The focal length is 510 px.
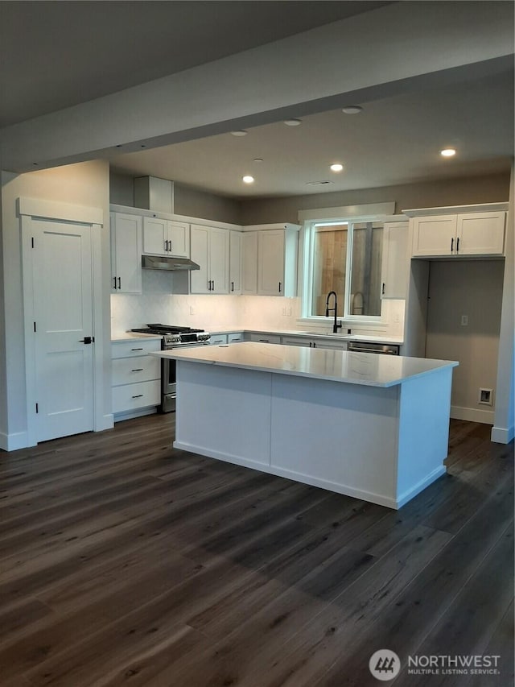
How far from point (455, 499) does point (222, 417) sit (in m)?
1.88

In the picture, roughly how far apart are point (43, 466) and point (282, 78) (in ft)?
10.9

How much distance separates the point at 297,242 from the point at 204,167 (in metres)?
2.00

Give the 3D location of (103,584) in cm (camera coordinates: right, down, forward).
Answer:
(-75, 117, 251)

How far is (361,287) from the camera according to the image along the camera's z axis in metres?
6.71

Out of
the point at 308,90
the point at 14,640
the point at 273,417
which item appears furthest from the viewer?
the point at 273,417

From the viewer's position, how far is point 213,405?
4348 millimetres

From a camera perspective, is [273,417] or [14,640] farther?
[273,417]

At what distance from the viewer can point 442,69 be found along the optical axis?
83.3 inches

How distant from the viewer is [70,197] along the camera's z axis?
4.70 meters

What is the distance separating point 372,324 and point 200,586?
14.8ft

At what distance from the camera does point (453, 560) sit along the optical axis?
279 cm

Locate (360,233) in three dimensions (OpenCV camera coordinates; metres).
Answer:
(1.33, -1.42, 6.64)

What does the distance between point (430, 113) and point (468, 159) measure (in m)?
1.47

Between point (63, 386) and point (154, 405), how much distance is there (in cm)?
125

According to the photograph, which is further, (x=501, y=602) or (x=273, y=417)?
(x=273, y=417)

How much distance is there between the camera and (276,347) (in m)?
4.88

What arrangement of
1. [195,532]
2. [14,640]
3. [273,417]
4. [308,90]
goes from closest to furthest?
[14,640] < [308,90] < [195,532] < [273,417]

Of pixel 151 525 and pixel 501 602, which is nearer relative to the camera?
pixel 501 602

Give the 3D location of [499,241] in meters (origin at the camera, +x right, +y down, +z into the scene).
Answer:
(2.37, -1.00, 5.05)

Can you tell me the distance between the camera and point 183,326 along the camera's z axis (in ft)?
22.1

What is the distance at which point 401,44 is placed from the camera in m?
2.20

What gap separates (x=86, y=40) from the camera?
2607mm
